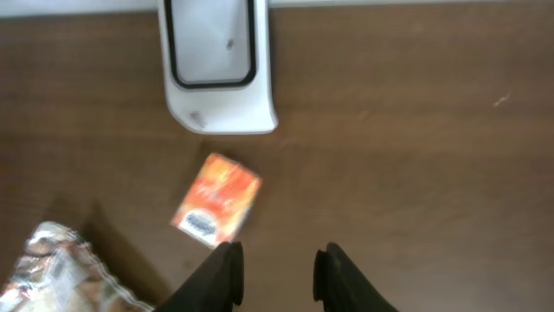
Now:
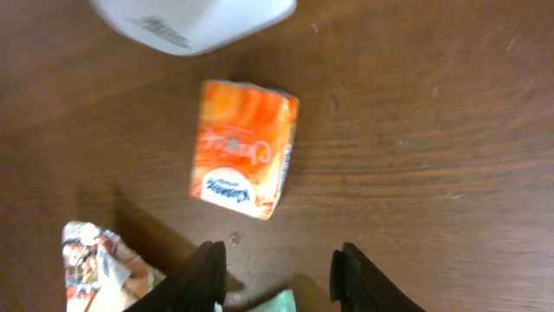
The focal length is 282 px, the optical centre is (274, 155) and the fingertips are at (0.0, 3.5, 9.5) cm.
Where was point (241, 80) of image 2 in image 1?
[233, 158]
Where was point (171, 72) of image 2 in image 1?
[182, 137]
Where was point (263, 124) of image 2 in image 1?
[239, 189]
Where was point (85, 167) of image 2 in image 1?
[73, 180]
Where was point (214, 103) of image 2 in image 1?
[212, 167]
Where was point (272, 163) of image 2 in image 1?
[236, 214]
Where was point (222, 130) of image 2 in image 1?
[212, 185]
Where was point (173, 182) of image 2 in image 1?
[153, 210]
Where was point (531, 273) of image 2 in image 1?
out of view
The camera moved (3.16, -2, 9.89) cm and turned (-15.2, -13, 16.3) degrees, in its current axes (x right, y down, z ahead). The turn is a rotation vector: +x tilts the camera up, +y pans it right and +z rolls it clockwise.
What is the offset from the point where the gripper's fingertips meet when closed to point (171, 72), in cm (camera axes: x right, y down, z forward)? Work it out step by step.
Same point in image 1: (182, 137)
Lens distortion: small
Corrected for the turn = (182, 137) rotated by (15.2, 13, -16.3) degrees = (234, 80)
Shift in x = 234 − 171 = 63 px
Pixels from centre = 234 − 274 = -40 px
Depth = (focal length × move right − pixels from centre × move ahead) ÷ shift = (282 × 3.16 − (-40) × 9.89) ÷ 63 = (891.12 − (-395.6)) ÷ 63 = 1286.72 ÷ 63 = 20.4 cm
Right of the camera = (x − centre x) × depth ÷ focal length = (171 − 274) × 20.4 ÷ 282 = -7.5 cm
Down from the camera = (y − centre y) × depth ÷ focal length = (72 − 155) × 20.4 ÷ 282 = -6.0 cm
Offset = (right, down, depth) − fingertips = (-7.5, -6.0, 20.4) − (0.0, 3.5, 9.5) = (-7.5, -9.5, 10.9) cm
Between the fingers? no
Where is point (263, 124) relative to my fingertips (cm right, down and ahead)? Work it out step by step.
Same point in image 1: (239, 189)
Lens distortion: small
Corrected for the turn = (239, 189) rotated by (15.2, 13, -16.3) degrees = (303, 114)
Shift in x = 303 − 263 = 40 px
Pixels from centre = 303 − 274 = 29 px
Depth = (focal length × move right − pixels from centre × move ahead) ÷ shift = (282 × 3.16 − 29 × 9.89) ÷ 40 = (891.12 − 286.81) ÷ 40 = 604.31 ÷ 40 = 15.1 cm
Right of the camera = (x − centre x) × depth ÷ focal length = (263 − 274) × 15.1 ÷ 282 = -0.6 cm
Down from the camera = (y − centre y) × depth ÷ focal length = (124 − 155) × 15.1 ÷ 282 = -1.7 cm
Offset = (right, down, depth) − fingertips = (-0.6, -1.7, 15.1) − (0.0, 3.5, 9.5) = (-0.6, -5.2, 5.6) cm
Between the fingers? no
